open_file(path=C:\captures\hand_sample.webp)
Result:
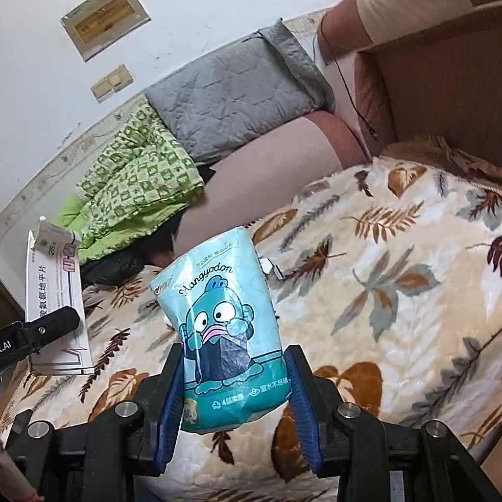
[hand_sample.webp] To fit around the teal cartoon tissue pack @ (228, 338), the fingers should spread 1.4in.
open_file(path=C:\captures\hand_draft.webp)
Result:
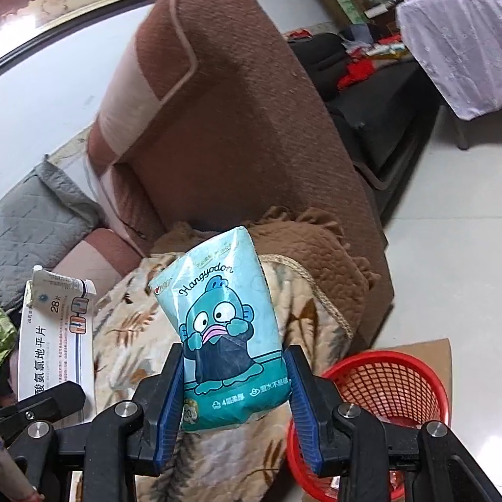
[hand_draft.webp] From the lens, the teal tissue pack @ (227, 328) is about 4.2in away.
